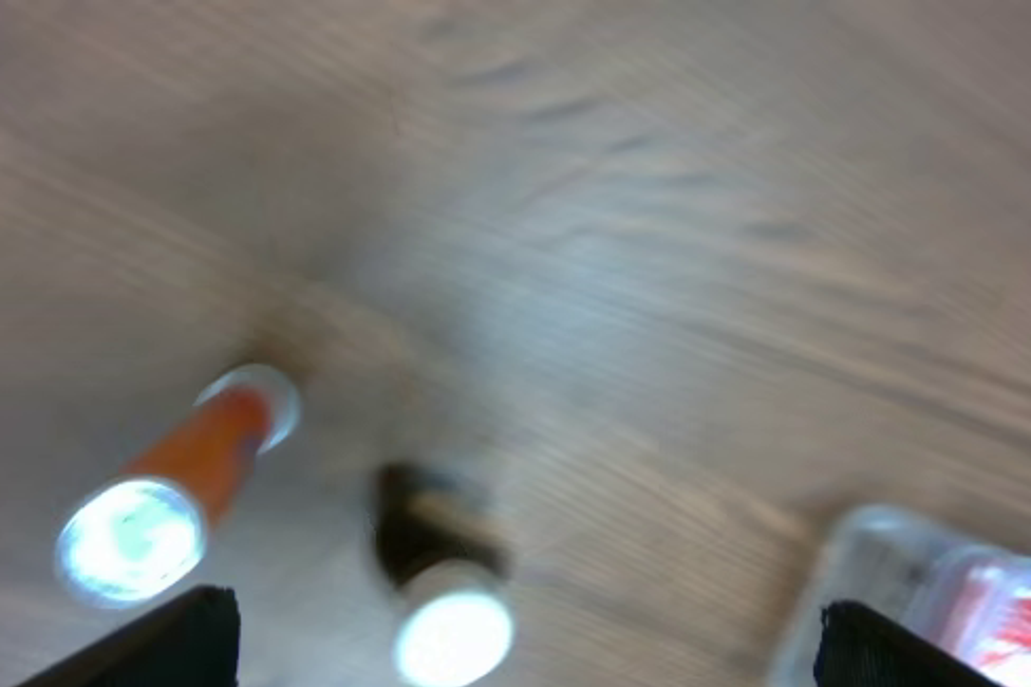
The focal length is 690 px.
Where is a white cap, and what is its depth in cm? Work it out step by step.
Location: (455, 637)
Edges: (402, 625), (512, 625)
Apparent span = 512 - 402 = 110 px
True span ≈ 3.1 cm
Distance = focal length * true span / apparent span = 690 * 3.1 / 110 = 19.4 cm
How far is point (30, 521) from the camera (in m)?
0.272
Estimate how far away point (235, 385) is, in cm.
25.9
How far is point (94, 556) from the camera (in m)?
0.149
